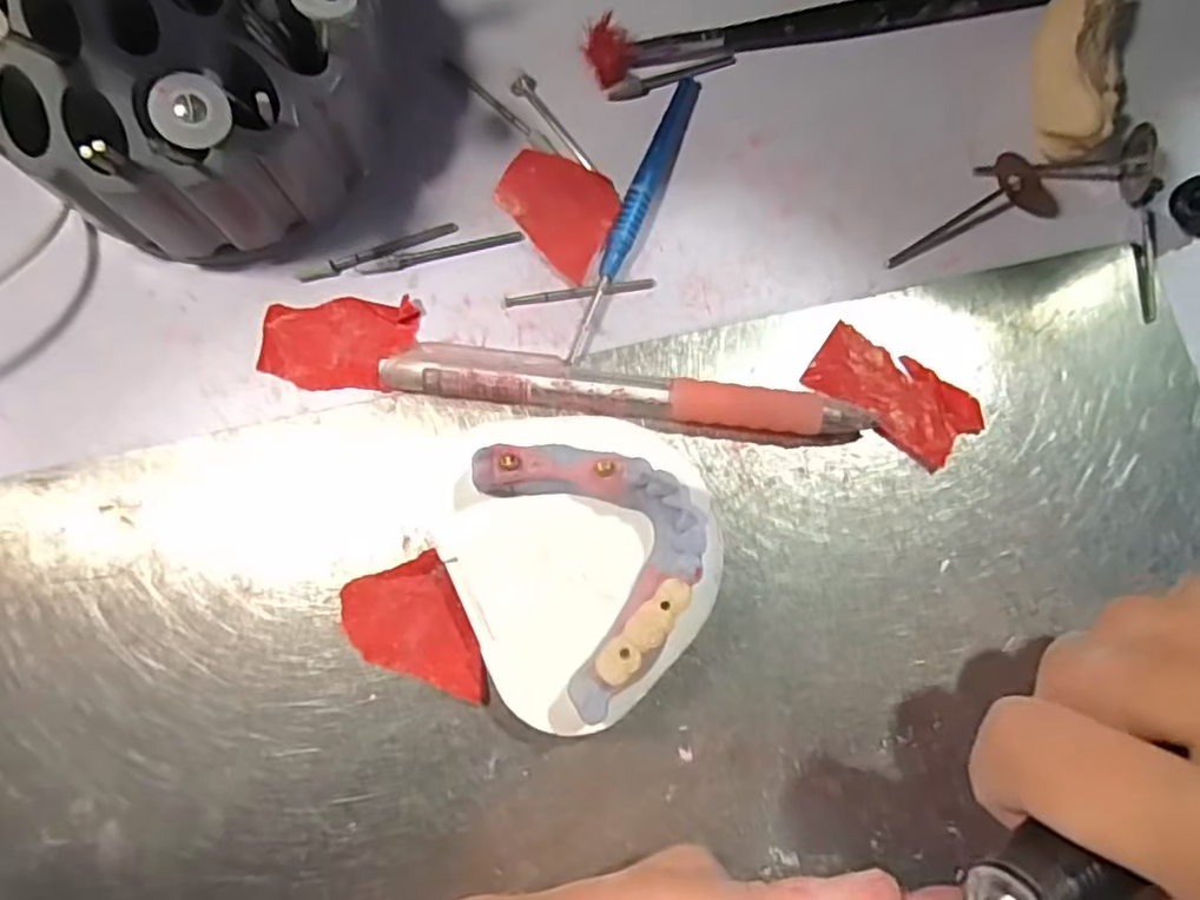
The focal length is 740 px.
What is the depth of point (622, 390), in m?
0.20
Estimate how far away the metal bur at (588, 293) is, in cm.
21.4
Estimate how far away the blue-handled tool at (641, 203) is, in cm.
21.7
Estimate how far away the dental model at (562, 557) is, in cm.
18.5
